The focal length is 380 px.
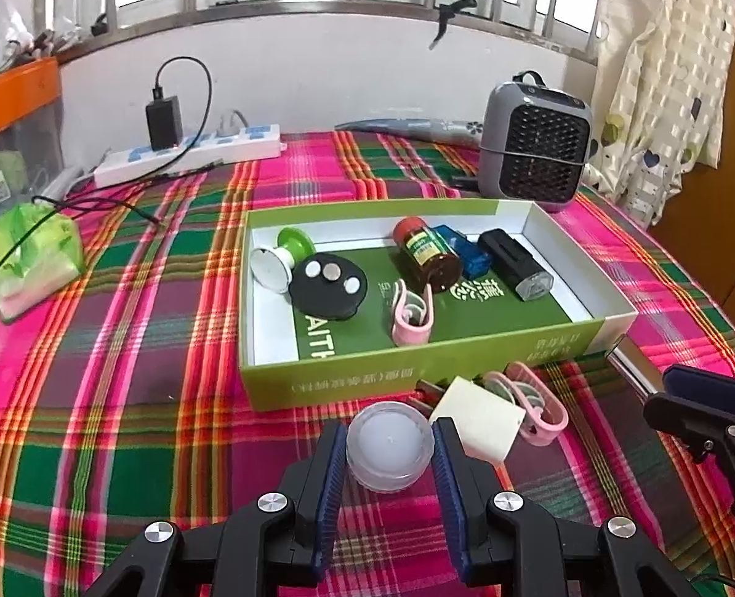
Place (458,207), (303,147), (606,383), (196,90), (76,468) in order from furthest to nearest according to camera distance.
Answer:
(196,90)
(303,147)
(458,207)
(606,383)
(76,468)

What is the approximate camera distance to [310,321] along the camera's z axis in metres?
0.224

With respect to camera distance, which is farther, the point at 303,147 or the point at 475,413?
the point at 303,147

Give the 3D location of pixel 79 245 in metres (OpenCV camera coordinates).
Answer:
(-0.259, -0.054, 0.267)

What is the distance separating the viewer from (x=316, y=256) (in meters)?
0.233

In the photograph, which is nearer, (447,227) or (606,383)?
(606,383)

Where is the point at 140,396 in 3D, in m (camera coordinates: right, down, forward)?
(-0.126, 0.051, 0.178)

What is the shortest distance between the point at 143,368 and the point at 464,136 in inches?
19.08

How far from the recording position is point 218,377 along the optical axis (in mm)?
192

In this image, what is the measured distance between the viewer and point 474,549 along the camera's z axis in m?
0.062

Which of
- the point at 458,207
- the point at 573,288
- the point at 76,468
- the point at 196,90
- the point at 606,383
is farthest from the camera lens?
the point at 196,90

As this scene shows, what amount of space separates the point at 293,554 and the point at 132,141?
70.4 centimetres

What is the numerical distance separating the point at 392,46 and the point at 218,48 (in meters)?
0.298

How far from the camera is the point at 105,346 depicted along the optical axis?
0.665 feet

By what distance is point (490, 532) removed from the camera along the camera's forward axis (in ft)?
0.219

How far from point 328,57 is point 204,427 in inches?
24.29

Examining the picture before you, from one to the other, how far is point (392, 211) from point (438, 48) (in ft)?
1.673

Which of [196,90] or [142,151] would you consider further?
[196,90]

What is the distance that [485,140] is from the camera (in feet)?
1.104

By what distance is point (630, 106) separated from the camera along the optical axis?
52.4cm

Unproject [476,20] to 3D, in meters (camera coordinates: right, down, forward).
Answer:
(0.195, -0.535, 0.557)

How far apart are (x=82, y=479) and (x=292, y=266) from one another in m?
0.176

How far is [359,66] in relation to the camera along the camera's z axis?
579mm
